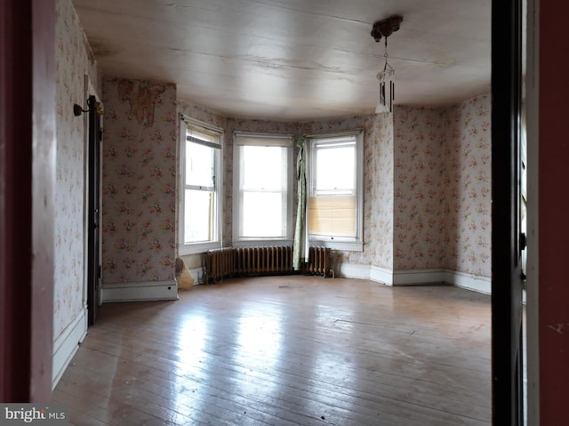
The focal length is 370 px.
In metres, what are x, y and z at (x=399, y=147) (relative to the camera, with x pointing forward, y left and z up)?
(5.67, -1.76, 1.01)

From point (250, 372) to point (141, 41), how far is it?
9.96 ft

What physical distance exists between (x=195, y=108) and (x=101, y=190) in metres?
2.02

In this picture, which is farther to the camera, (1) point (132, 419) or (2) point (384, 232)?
(2) point (384, 232)

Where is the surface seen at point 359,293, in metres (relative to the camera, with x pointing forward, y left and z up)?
(5.16, -1.05, -1.11)

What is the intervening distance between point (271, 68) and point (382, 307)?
9.97ft

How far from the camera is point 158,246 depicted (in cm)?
455

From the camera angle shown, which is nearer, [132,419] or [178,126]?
[132,419]

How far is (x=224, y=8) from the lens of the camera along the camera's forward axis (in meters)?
2.85

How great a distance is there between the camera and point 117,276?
14.6 ft

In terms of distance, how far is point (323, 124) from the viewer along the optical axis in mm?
6582

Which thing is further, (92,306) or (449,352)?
(92,306)

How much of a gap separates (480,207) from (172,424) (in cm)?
482

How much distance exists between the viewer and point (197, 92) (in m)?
5.03

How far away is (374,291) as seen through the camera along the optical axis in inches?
208

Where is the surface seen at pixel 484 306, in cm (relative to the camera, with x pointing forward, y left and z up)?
(444, -240, -112)

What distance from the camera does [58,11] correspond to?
96.9 inches

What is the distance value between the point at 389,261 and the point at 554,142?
5.11m

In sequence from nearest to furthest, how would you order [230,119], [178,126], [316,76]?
1. [316,76]
2. [178,126]
3. [230,119]

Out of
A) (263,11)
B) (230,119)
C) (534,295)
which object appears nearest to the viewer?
(534,295)

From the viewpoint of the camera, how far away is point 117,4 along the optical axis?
2826mm

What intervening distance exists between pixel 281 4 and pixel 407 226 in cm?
391

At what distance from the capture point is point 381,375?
253 centimetres
